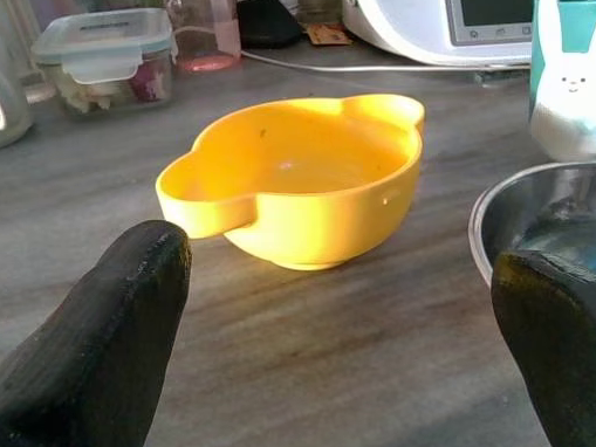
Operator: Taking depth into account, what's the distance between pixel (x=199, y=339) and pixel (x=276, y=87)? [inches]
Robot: 12
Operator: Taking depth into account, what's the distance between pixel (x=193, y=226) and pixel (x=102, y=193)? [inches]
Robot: 6
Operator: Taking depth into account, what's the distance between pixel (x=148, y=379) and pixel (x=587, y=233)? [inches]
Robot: 9
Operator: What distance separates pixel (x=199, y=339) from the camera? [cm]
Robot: 20
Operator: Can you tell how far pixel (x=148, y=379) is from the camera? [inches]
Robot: 3
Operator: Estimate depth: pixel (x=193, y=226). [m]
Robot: 0.18
